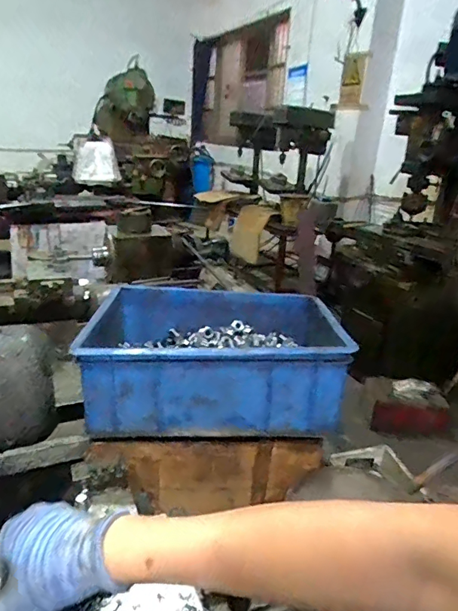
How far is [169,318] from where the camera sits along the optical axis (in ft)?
2.896

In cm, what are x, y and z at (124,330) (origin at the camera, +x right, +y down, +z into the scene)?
(-20.3, 4.8, 87.0)

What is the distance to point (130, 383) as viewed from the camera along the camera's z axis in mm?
629

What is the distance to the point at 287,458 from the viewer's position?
27.17 inches

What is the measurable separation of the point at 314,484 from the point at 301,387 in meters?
0.143

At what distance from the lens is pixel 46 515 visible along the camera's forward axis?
357 millimetres

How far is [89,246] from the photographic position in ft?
9.181

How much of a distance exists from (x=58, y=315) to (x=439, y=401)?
1806 mm

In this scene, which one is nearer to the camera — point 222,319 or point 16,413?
point 16,413

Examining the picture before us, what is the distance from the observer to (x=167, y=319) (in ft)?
2.895

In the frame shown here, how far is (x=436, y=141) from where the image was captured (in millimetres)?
2110

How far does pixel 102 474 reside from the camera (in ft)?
1.910

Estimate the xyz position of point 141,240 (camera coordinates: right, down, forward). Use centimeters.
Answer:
(-26.1, -19.5, 133.6)

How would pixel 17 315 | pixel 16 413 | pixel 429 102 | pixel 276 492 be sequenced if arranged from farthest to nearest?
pixel 429 102 → pixel 17 315 → pixel 276 492 → pixel 16 413

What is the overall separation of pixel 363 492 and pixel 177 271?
95.0 cm

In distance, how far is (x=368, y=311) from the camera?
2.710 m

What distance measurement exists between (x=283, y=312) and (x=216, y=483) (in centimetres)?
36.4

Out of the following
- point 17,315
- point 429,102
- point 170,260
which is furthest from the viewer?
point 429,102

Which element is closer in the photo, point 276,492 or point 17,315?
point 276,492

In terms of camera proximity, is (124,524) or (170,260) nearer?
(124,524)

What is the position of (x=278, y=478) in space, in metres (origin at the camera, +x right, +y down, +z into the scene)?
(0.078, 0.272, 0.705)

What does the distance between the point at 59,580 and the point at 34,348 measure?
433 mm

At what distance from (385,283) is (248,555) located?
2378 millimetres
